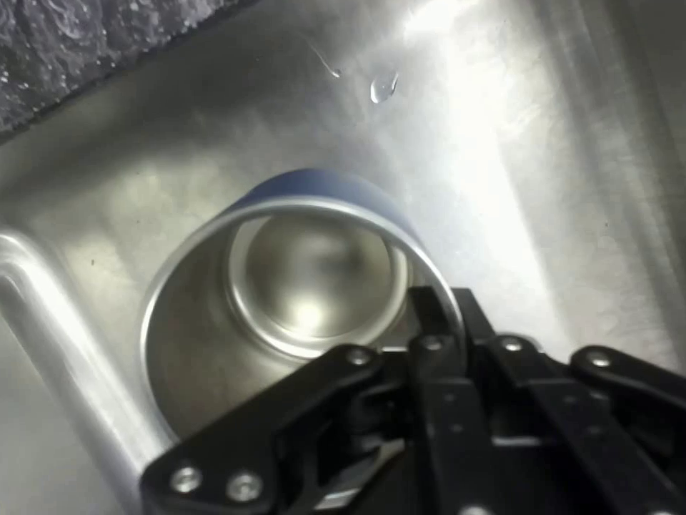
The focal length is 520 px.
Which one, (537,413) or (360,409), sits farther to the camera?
(360,409)

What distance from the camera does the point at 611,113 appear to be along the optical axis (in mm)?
304

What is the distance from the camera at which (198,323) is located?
7.42 inches

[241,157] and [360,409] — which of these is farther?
[241,157]

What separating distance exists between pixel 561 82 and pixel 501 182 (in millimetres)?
65

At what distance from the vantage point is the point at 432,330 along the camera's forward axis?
0.455ft

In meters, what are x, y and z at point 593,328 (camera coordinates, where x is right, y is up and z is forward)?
(0.162, -0.046, 0.336)

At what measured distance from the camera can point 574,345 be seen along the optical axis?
339mm

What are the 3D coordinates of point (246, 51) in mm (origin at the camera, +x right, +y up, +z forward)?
(-56, 121, 309)

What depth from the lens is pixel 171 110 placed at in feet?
1.054

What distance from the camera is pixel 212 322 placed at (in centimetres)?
19.7

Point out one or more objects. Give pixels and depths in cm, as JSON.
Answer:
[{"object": "sink", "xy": [572, 214], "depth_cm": 31.9}, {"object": "cup", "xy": [294, 285], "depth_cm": 22.3}]

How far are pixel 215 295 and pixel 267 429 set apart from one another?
11.3cm

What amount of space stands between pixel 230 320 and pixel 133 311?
18.1 centimetres

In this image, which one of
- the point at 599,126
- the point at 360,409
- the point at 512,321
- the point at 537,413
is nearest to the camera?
the point at 537,413

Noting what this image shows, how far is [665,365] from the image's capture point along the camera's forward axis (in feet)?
1.106

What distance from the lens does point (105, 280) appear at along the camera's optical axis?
0.355 metres

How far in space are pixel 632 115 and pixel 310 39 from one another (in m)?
0.192
